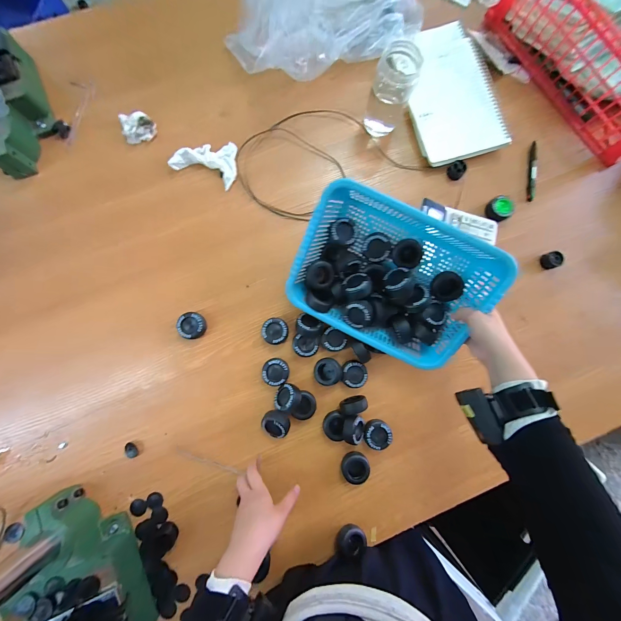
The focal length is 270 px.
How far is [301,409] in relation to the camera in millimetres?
489

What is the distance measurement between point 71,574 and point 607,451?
72.22 inches

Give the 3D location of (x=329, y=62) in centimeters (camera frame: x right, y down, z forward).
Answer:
(3.8, -50.8, 55.5)

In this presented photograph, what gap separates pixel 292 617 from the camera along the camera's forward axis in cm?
33.2

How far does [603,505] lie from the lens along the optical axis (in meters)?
0.285

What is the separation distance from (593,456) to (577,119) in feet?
4.534

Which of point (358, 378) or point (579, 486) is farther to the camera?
point (358, 378)

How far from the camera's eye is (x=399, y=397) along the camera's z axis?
55.3 centimetres

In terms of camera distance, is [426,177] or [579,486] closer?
[579,486]

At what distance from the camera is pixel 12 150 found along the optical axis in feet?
1.679

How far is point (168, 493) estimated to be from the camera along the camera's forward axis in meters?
0.495

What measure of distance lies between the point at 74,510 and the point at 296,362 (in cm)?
44.4

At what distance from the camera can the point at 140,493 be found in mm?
493

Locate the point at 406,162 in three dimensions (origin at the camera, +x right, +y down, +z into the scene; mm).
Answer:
(210, -323, 591)

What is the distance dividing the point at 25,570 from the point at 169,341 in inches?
14.13

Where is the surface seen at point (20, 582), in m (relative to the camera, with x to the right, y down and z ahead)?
(-0.399, 0.375, 0.373)

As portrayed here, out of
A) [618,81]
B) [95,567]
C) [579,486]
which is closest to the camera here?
[579,486]

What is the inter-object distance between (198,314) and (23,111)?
518mm

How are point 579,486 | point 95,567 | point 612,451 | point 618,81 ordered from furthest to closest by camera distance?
point 612,451
point 618,81
point 95,567
point 579,486

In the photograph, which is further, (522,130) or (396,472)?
(522,130)

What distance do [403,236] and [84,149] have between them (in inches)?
26.27

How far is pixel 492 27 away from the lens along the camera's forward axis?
24.97 inches

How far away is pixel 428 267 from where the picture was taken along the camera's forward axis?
486 mm
